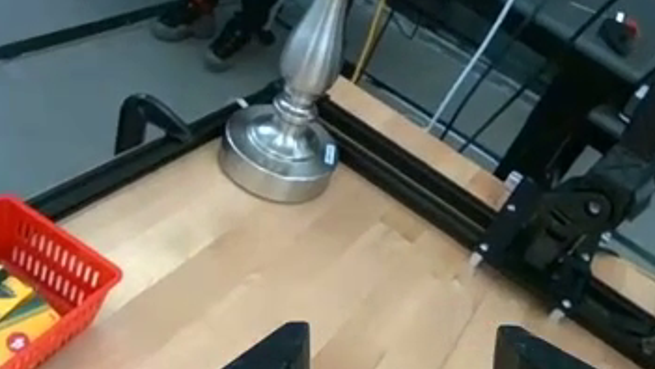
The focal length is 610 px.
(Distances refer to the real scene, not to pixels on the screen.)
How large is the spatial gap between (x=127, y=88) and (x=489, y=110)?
1.74 metres

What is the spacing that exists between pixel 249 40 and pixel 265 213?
6.757ft

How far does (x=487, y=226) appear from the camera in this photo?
2.369 feet

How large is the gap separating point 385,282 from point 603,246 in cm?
35.5

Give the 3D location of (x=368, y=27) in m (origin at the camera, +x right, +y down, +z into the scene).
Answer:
(0.173, -0.648, 2.582)

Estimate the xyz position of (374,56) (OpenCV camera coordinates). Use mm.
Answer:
(238, -635, 3110)

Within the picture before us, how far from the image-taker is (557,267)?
0.67m

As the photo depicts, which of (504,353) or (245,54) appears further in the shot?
(245,54)

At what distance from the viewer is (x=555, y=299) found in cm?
65.7

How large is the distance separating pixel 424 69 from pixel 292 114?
2680mm

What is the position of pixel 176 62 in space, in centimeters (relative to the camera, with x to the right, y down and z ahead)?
(-60.4, -48.4, 249.9)

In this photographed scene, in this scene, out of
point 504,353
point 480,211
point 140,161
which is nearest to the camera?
point 504,353

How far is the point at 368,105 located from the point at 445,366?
436mm

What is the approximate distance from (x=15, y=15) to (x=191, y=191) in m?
2.13

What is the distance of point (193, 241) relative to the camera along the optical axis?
0.56m

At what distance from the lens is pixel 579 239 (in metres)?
0.63

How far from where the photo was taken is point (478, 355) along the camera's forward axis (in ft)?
1.89

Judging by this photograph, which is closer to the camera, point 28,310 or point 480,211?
point 28,310

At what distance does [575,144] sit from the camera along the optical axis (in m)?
1.04

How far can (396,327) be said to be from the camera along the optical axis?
0.57m

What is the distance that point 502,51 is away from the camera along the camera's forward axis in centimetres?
106.3

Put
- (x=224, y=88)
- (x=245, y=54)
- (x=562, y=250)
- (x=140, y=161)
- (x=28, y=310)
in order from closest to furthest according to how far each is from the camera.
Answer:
1. (x=28, y=310)
2. (x=140, y=161)
3. (x=562, y=250)
4. (x=224, y=88)
5. (x=245, y=54)

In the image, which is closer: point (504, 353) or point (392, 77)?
point (504, 353)
